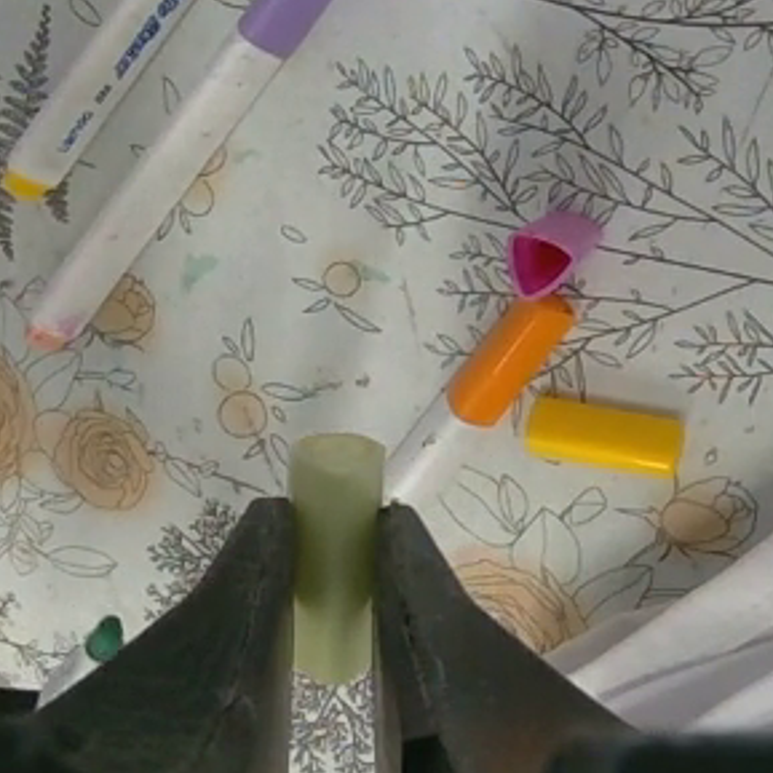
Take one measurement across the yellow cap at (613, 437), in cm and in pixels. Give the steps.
Actual span: about 3.1 cm
Opposite edges: (525, 424), (681, 448)
Apparent span = sqrt((681 - 525)^2 + (448 - 424)^2) = 158 px
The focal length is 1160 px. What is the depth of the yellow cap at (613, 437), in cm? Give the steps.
Depth = focal length * actual span / apparent span = 1160 * 3.1 / 158 = 22.8 cm
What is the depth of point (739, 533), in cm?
23.6
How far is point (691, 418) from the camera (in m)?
0.233
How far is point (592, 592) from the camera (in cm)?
25.1
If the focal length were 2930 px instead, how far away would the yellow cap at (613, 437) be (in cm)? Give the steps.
Depth = focal length * actual span / apparent span = 2930 * 3.1 / 158 = 57.5 cm
